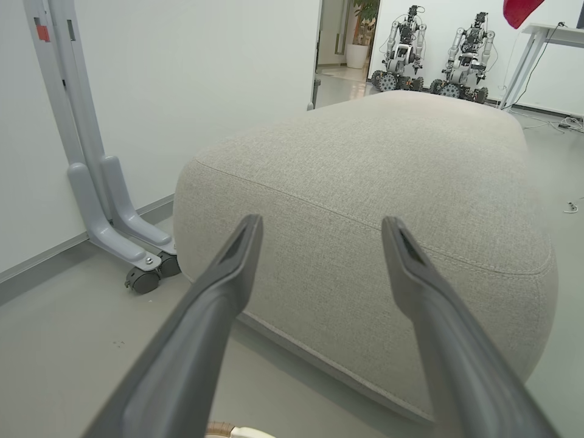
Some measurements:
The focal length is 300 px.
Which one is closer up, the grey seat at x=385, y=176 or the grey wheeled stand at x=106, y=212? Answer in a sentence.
Looking at the grey seat at x=385, y=176 and the grey wheeled stand at x=106, y=212, the camera sits closer to the grey seat.
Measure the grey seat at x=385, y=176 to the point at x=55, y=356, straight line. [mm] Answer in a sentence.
From the grey seat at x=385, y=176 to the point at x=55, y=356 it is 616mm.
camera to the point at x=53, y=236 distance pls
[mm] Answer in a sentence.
The distance between the lens and the point at x=53, y=236 is 634mm.
